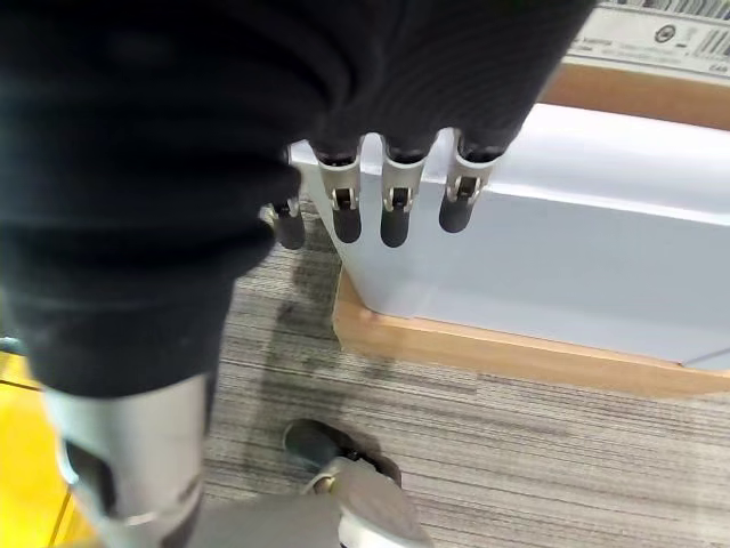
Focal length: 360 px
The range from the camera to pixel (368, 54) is 0.062 meters.
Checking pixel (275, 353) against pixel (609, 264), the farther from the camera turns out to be pixel (275, 353).
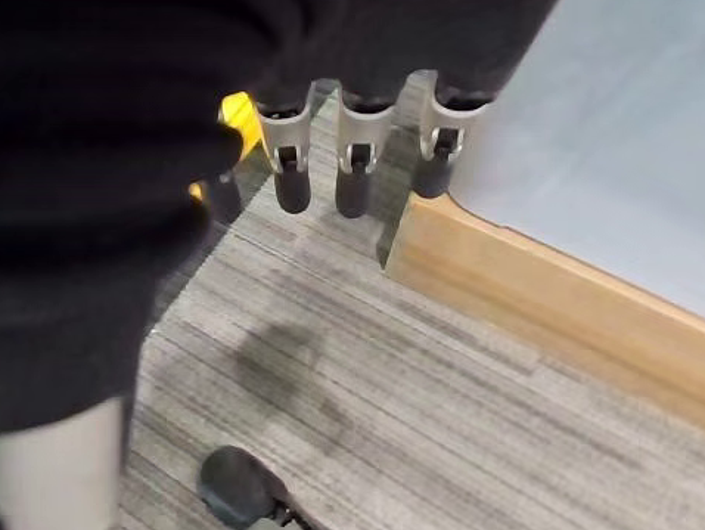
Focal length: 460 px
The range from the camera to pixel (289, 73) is 0.093 meters.
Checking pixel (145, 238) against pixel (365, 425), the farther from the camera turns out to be pixel (365, 425).
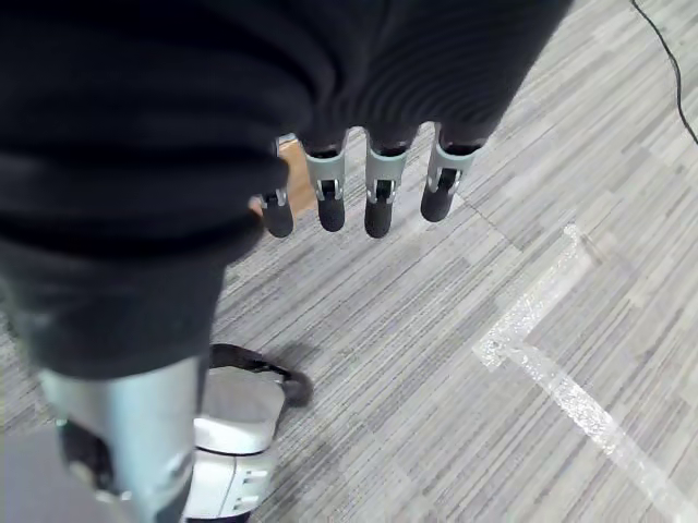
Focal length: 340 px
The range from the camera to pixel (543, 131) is 0.797 meters.
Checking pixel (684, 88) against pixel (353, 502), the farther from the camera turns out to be pixel (684, 88).
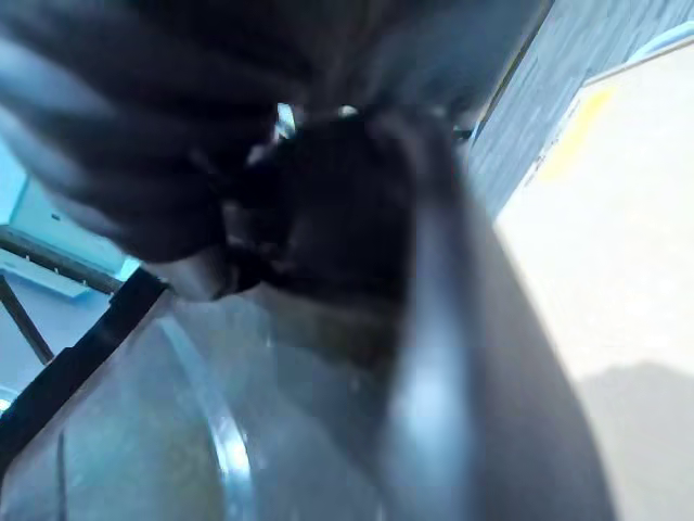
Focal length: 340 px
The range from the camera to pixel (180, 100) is 0.052 meters.
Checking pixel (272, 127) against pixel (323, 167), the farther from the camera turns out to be pixel (323, 167).
